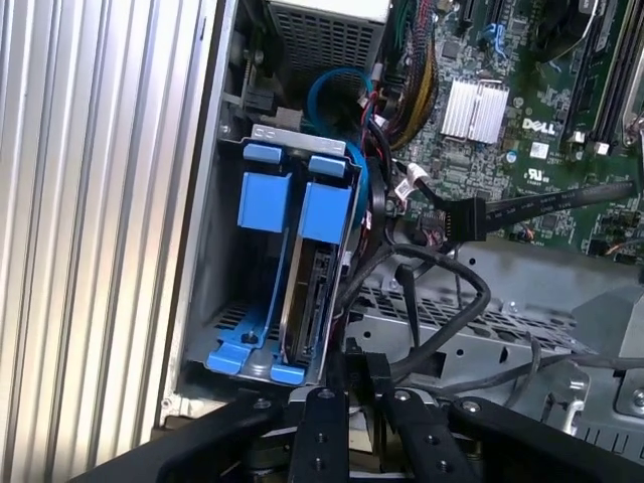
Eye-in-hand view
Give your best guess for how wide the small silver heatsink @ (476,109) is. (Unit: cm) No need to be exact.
4 cm
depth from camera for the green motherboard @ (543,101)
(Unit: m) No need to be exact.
0.31 m
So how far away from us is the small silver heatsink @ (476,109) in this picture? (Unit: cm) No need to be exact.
30 cm
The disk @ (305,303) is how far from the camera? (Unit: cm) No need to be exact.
20 cm
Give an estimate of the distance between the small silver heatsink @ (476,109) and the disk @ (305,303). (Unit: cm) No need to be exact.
21 cm
